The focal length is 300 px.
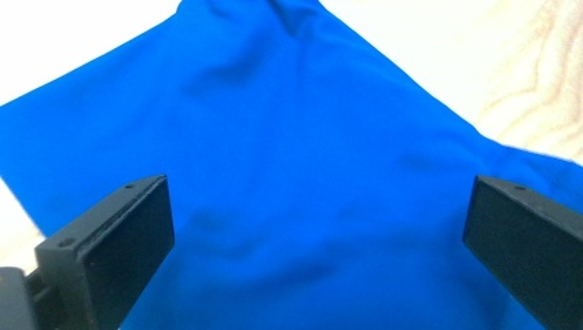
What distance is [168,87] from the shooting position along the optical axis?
0.470 ft

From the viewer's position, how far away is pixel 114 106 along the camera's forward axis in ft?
0.451

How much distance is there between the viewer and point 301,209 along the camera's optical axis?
124 millimetres

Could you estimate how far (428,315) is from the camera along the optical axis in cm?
11.2

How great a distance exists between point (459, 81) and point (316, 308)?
0.451 ft

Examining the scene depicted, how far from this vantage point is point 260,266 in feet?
0.374

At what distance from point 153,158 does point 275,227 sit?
0.202 ft

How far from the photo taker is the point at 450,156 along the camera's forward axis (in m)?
0.140

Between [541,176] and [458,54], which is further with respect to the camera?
[458,54]

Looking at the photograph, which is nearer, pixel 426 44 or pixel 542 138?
pixel 542 138

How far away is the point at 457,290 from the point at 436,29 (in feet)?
0.474

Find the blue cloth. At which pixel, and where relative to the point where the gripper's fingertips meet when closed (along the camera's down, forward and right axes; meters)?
(310,157), offset (-0.011, 0.022, -0.001)

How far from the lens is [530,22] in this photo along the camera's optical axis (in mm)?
183

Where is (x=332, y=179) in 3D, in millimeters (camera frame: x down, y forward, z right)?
(6, 132, 18)

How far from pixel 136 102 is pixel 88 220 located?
9.1 cm

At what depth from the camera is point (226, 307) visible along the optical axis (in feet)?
0.359

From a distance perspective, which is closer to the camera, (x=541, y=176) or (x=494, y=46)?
(x=541, y=176)

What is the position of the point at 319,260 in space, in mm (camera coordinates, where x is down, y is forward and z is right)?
(37, 117, 11)
